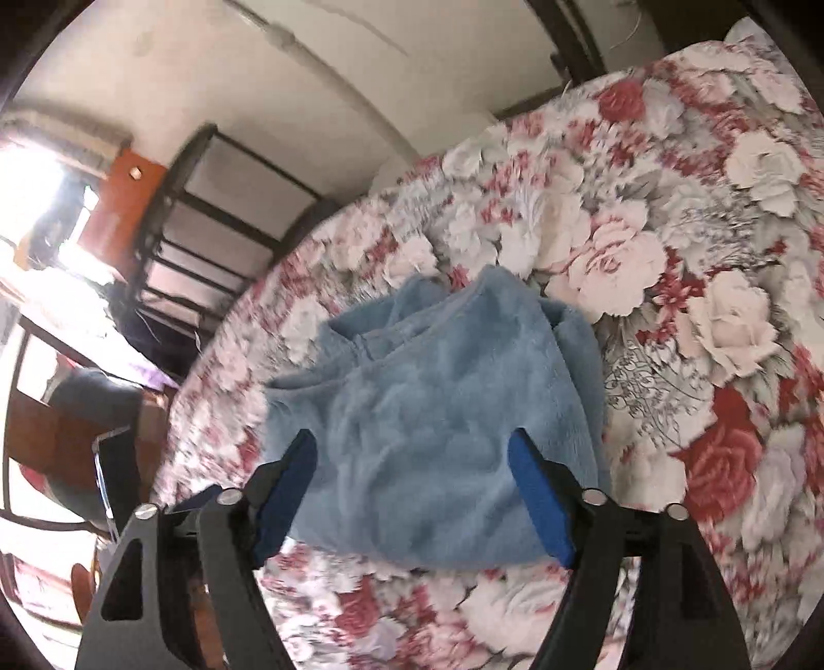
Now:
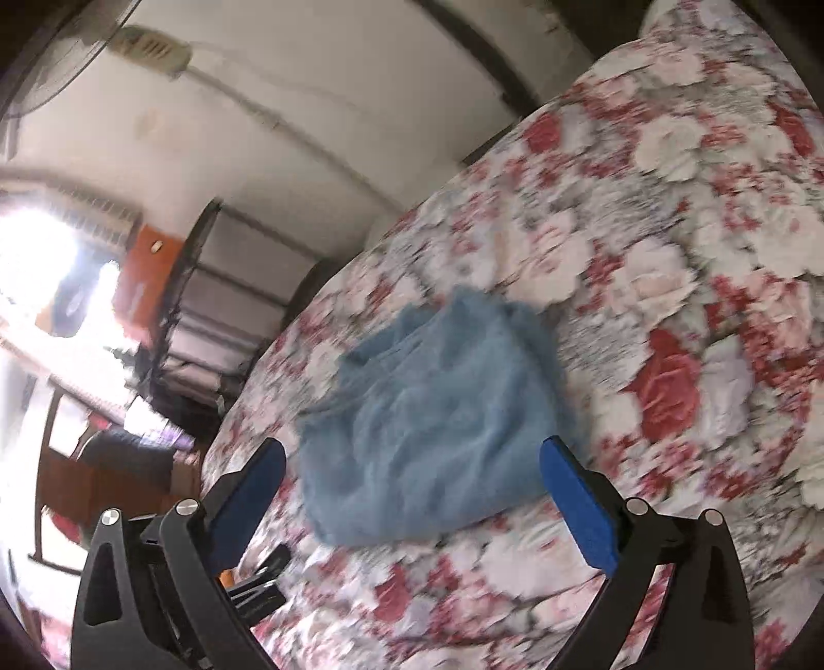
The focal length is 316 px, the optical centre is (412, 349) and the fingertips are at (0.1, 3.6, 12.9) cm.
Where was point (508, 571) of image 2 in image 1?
[493, 623]
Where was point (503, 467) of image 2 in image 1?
[514, 525]
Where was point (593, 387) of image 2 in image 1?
[638, 440]
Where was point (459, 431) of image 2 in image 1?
[463, 459]
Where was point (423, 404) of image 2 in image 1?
[419, 412]
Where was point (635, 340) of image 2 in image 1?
[698, 396]
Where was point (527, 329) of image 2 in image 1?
[574, 348]
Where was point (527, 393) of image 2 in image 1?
[557, 428]
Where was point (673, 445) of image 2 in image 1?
[709, 533]
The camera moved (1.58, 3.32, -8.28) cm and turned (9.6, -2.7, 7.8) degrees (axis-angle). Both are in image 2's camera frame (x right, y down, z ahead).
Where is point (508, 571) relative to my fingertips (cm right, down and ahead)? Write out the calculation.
In image 1: (493, 623)
Lens distortion: too large to triangulate
Depth ≈ 20.9 cm
Right of the camera ≈ 8.1 cm
Down from the camera ≈ 18.6 cm
Offset = (right, down, depth) - fingertips = (8.1, 18.6, 20.9) - (0.1, 3.6, 12.9) = (8.0, 15.0, 8.0) cm
Would closing now pinch that exact spot? no
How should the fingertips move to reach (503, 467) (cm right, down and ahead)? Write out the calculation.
In image 1: (514, 525)
Lens distortion: too large to triangulate
Depth ≈ 23.8 cm
Right of the camera ≈ 7.5 cm
Down from the camera ≈ 9.6 cm
Offset = (right, down, depth) - fingertips = (7.5, 9.6, 23.8) - (0.1, 3.6, 12.9) = (7.4, 6.0, 10.9) cm
Would closing now pinch that exact spot? no
